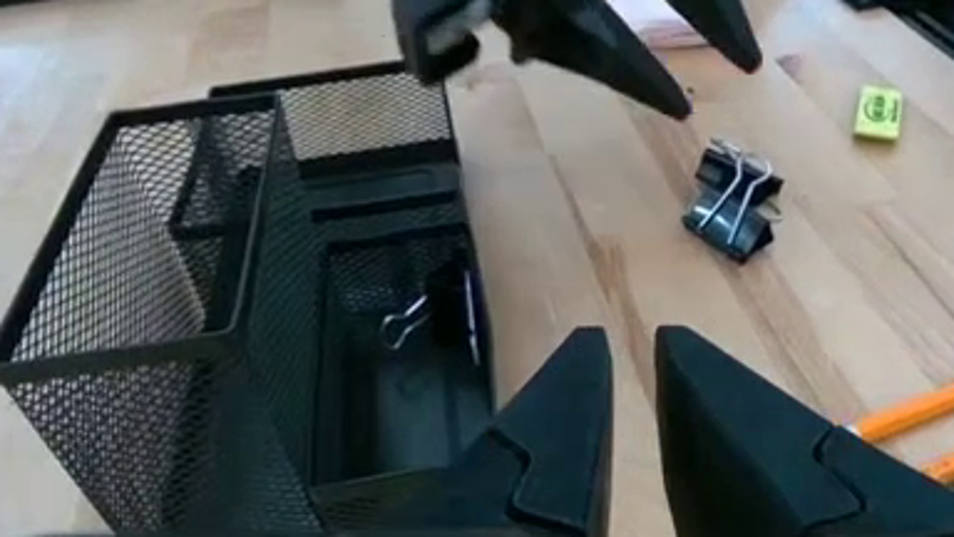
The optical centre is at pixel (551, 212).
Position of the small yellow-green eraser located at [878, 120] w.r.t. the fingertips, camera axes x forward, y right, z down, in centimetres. (27.9, 14.9, -6.4)
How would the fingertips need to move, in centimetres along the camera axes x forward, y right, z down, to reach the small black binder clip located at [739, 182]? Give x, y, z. (23.5, 7.1, -3.2)
